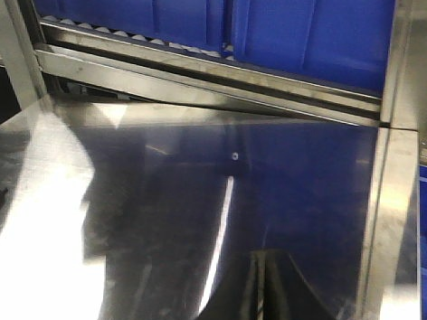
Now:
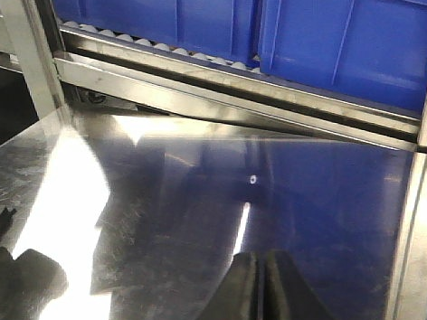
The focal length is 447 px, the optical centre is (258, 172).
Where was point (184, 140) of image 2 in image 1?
[164, 124]
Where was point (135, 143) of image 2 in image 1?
[117, 127]
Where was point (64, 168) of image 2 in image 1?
[51, 152]
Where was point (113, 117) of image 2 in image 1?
[95, 105]
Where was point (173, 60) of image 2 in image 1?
[150, 49]
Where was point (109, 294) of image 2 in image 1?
[102, 257]
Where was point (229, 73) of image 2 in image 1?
[204, 60]
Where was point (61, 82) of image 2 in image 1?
[43, 73]
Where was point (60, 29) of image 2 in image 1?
[40, 22]
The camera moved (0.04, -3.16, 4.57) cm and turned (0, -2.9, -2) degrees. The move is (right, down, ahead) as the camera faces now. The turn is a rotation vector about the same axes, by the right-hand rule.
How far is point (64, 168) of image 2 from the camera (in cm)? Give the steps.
In image 1: (51, 152)
Lens distortion: small
Corrected for the turn = (51, 152) rotated by (0, 2.9, 2) degrees = (79, 146)
Parallax in y = 146 - 168 = -22 px
Pixels from centre = 146 - 172 = -26 px
Depth = (focal length × move down - pixels from centre × move ahead) / parallax = (447 × (-3.16) - (-26) × 4.57) / (-22) = (-1412.52 - (-118.82)) / (-22) = -1293.7 / (-22) = 58.8 cm
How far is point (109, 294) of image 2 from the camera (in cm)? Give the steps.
In image 1: (102, 257)
Lens distortion: small
Corrected for the turn = (102, 257) rotated by (0, 2.9, 2) degrees = (124, 251)
Parallax in y = 251 - 294 = -43 px
Pixels from centre = 251 - 172 = 79 px
Depth = (focal length × move down - pixels from centre × move ahead) / parallax = (447 × (-3.16) - 79 × 4.57) / (-43) = (-1412.52 - 361.03) / (-43) = -1773.55 / (-43) = 41.2 cm
